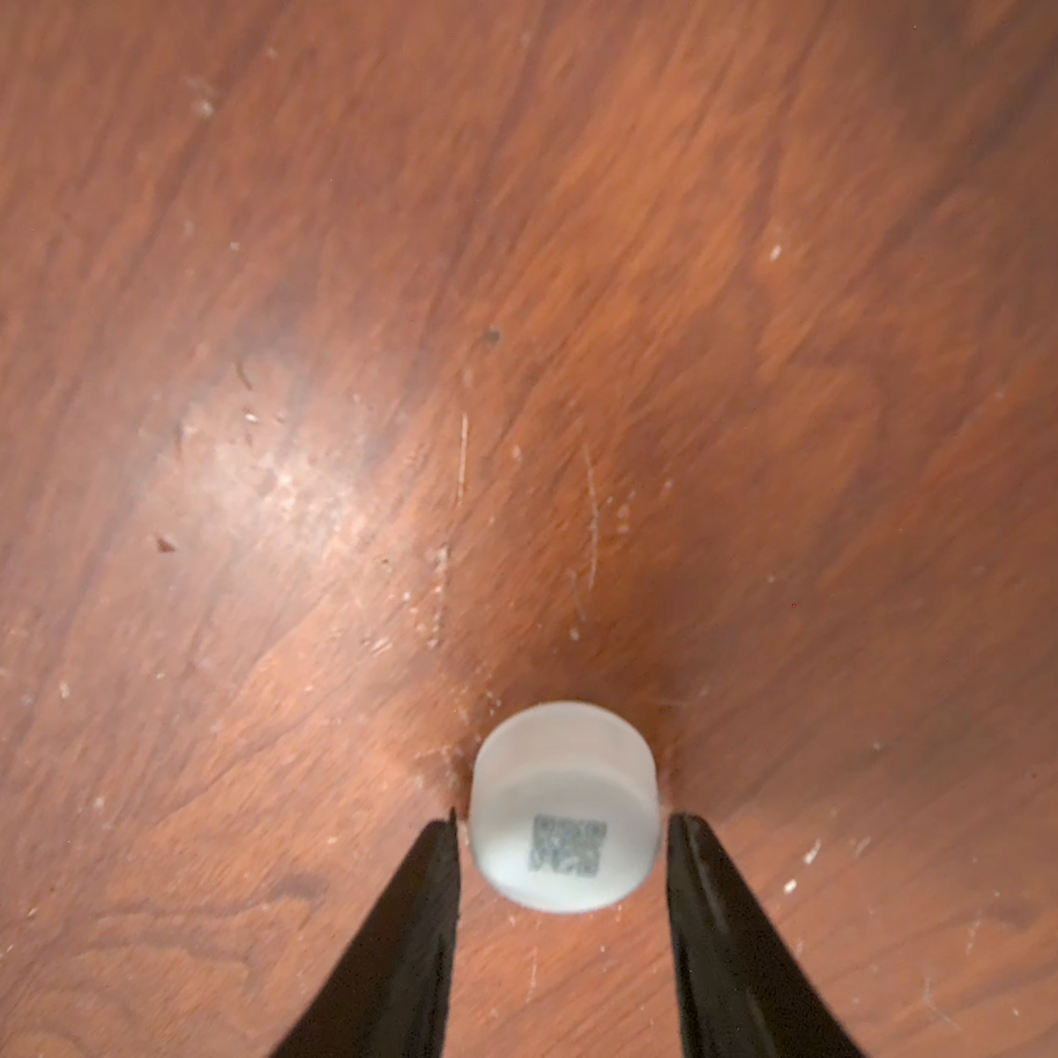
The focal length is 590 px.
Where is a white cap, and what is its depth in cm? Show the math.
Position in the image: (566, 773)
Endpoints: (470, 807), (658, 807)
Size in pixels = 658 - 470 = 188 px
Physical size: about 2.8 cm
Depth = focal length * physical size / size in pixels = 590 * 2.8 / 188 = 8.8 cm
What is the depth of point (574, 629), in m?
0.090
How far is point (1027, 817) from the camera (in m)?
0.109
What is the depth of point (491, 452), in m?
0.081
